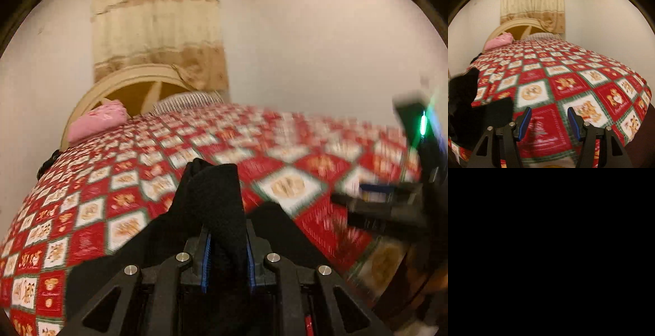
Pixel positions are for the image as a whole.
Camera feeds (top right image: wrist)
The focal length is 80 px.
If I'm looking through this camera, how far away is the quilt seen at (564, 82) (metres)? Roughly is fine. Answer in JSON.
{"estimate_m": 0.20}

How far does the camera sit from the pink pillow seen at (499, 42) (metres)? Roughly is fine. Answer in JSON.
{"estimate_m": 1.03}

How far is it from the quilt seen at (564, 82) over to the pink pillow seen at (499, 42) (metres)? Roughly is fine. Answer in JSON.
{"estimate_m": 1.48}

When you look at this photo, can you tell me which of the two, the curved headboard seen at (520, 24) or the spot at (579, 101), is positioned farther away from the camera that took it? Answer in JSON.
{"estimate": "curved headboard seen at (520, 24)"}

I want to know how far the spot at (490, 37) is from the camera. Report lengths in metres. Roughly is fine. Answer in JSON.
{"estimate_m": 1.14}

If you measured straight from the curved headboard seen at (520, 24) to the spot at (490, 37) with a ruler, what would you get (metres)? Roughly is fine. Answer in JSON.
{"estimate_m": 0.76}

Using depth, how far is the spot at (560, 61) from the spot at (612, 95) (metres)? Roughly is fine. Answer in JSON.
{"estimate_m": 0.30}

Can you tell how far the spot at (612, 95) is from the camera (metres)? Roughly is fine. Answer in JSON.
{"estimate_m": 0.15}

